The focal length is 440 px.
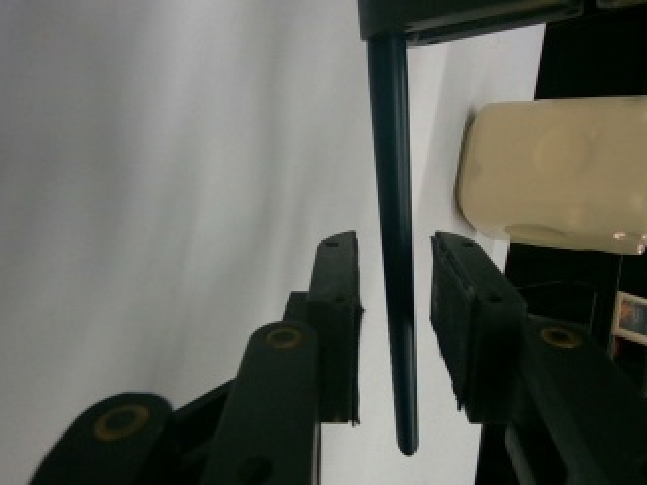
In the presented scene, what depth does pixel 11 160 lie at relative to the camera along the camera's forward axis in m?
0.086

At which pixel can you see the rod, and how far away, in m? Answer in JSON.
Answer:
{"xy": [393, 203], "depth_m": 0.089}

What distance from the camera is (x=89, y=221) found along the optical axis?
0.325 feet

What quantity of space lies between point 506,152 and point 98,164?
234 millimetres

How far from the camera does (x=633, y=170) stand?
221mm

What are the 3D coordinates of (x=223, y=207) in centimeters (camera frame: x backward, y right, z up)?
(-12.9, -2.8, 1.0)

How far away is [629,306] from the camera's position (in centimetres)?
137.8

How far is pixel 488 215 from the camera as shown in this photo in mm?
272

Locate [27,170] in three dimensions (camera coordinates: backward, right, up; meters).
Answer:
(-0.088, -0.057, 0.014)

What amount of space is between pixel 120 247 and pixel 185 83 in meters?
0.044

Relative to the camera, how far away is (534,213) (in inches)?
9.91

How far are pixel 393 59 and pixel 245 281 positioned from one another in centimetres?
8.8

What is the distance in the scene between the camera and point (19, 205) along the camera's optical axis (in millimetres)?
88

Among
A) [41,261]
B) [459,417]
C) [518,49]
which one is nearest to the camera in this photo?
[41,261]

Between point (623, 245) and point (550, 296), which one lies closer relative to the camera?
point (623, 245)

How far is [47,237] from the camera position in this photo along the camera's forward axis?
93 mm

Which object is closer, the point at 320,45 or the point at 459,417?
the point at 320,45

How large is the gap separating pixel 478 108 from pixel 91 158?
272 millimetres
